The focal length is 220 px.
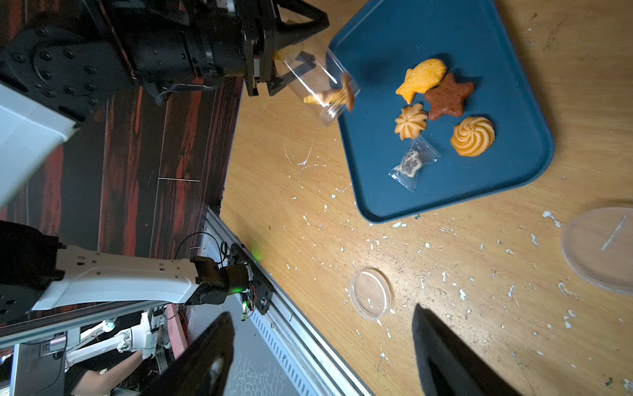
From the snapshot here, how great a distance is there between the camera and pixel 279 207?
1.625 feet

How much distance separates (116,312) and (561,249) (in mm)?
965

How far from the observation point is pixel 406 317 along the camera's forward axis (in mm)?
300

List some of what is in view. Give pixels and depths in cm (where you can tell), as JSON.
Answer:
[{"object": "crumb-strewn bench", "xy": [446, 274], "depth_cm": 26.8}, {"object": "small clear crinkled packet", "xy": [412, 164]}, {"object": "jar", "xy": [321, 87], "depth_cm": 27.1}, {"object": "cookies", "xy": [448, 98], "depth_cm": 25.2}, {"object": "blue tray", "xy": [446, 29], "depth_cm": 27.0}]

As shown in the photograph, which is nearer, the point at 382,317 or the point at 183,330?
the point at 382,317

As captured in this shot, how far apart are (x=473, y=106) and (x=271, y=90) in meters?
0.248

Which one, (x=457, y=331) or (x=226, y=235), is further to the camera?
(x=226, y=235)

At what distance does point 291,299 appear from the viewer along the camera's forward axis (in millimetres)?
464

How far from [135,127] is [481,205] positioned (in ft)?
2.417

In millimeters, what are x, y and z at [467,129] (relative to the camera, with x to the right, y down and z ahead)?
(168, -71, 244)

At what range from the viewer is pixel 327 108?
0.274 metres

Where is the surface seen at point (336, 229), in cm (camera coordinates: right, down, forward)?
(3.5, 5.0, 38.6)

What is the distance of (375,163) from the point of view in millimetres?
332

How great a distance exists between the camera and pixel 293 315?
0.454m

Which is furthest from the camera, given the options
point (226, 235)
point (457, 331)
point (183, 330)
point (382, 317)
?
point (183, 330)

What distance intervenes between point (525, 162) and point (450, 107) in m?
0.090

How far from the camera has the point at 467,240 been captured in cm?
25.3

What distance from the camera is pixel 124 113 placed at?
545 millimetres
